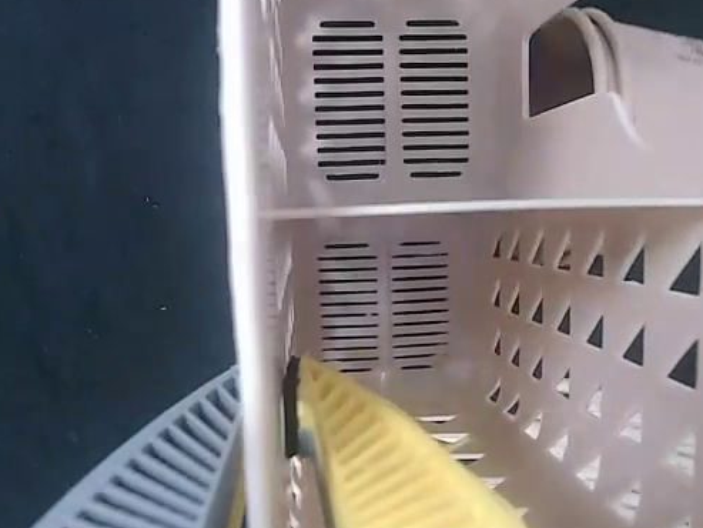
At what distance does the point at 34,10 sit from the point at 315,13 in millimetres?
105

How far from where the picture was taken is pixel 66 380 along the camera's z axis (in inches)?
9.54

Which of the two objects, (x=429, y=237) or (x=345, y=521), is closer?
(x=345, y=521)

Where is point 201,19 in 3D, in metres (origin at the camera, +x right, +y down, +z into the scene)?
(-0.055, -0.089, 0.239)

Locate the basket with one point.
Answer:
(588, 301)

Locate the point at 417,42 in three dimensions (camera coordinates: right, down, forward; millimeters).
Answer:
(24, -80, 238)

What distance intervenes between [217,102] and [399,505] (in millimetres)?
184

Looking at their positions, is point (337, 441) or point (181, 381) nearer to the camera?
point (337, 441)

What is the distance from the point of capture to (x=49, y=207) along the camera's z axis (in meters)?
0.24

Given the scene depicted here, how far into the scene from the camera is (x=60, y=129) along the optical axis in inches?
9.51

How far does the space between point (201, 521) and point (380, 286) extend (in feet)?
0.54

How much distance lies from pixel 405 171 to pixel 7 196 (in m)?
0.15

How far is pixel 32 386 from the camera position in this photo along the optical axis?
243 millimetres

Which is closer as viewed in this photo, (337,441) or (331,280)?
(337,441)

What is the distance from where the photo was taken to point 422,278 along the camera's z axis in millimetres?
246

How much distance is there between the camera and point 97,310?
0.792ft

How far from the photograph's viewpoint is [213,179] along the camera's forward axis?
0.24 m

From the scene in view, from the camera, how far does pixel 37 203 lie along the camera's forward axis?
0.24 metres
